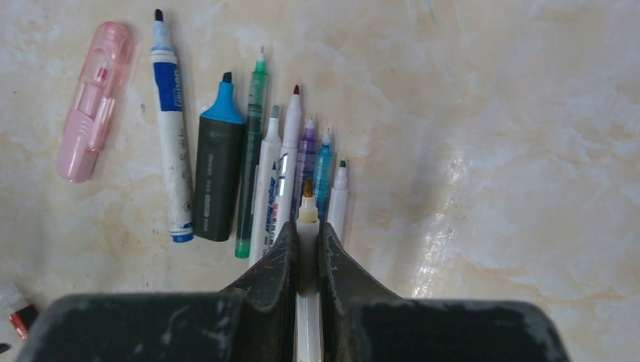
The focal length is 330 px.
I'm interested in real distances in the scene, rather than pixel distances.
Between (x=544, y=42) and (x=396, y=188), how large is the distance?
3.86 inches

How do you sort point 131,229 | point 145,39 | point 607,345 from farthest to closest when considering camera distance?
1. point 131,229
2. point 145,39
3. point 607,345

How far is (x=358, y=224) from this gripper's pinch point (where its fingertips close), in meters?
0.046

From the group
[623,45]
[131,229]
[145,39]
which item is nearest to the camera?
[623,45]

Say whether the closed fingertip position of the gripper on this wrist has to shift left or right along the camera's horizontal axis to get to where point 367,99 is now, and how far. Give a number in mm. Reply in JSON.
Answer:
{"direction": "right", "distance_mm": 29}

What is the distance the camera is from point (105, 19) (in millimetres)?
206

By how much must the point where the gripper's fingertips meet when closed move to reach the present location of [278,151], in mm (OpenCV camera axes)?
(-20, -39, 35)

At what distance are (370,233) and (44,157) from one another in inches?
9.46

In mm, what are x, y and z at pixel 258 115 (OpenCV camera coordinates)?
(-35, -38, 184)

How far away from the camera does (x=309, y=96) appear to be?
0.183 meters

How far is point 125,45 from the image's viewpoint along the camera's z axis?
19.7cm

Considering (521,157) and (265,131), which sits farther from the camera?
(265,131)

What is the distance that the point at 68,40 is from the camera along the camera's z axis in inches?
8.46

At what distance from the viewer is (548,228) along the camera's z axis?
0.539ft

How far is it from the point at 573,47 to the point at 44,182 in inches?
13.41

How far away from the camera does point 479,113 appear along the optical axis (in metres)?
0.164

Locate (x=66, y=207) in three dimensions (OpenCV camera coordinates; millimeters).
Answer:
(-188, 18, 239)

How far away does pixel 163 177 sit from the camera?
0.655ft

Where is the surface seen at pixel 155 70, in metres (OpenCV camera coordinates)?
(-0.095, -0.065, 0.187)

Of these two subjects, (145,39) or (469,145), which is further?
(145,39)

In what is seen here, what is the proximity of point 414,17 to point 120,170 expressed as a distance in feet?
0.680

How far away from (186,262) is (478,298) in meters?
0.185

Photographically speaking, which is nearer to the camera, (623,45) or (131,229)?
(623,45)

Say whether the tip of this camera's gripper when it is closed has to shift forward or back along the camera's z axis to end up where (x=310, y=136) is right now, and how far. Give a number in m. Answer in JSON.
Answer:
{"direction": "forward", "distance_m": 0.031}

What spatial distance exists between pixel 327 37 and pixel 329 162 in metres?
0.067

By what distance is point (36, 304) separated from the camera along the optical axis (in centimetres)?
26.2

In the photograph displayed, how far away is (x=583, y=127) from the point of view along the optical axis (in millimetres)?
154
